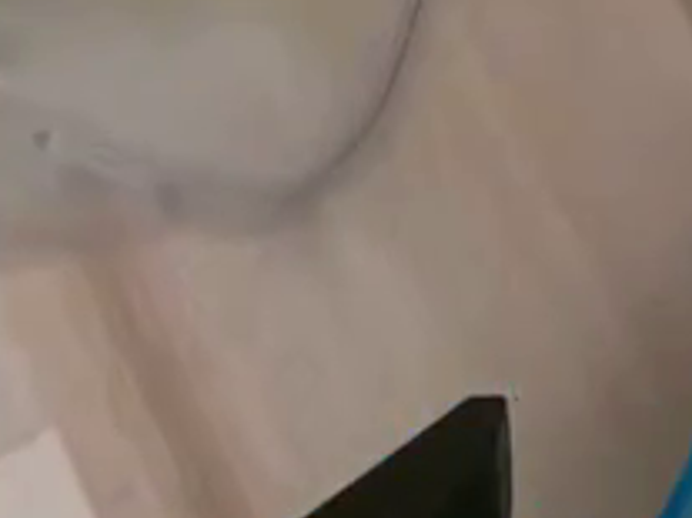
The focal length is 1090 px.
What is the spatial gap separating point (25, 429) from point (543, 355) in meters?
0.070

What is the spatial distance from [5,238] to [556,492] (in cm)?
7.9

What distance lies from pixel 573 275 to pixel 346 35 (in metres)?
0.039

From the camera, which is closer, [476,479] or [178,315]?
[476,479]

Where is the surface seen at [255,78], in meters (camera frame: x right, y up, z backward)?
(-0.010, 0.021, -0.134)

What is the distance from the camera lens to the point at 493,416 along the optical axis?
0.100m

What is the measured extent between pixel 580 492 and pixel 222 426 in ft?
0.148

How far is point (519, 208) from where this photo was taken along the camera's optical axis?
0.118 m

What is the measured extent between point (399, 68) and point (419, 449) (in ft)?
0.165

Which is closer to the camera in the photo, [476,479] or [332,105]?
[476,479]

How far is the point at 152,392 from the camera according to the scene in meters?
0.141

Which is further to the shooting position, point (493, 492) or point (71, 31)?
point (71, 31)

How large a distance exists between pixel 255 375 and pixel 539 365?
0.117 ft

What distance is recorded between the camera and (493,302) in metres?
0.120

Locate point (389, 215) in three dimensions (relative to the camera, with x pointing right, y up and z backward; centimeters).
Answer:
(0.5, 0.5, -12.6)

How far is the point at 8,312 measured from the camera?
0.496 ft

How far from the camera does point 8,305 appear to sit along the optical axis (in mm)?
151

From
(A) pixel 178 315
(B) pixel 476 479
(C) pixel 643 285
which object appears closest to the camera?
(B) pixel 476 479

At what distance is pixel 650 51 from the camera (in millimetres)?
111

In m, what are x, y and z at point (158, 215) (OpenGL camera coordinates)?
(-0.022, 0.005, -0.140)

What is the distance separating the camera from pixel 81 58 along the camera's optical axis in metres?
0.145

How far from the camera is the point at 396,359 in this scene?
0.126 meters

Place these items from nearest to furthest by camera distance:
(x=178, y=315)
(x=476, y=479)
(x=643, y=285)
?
(x=476, y=479) < (x=643, y=285) < (x=178, y=315)
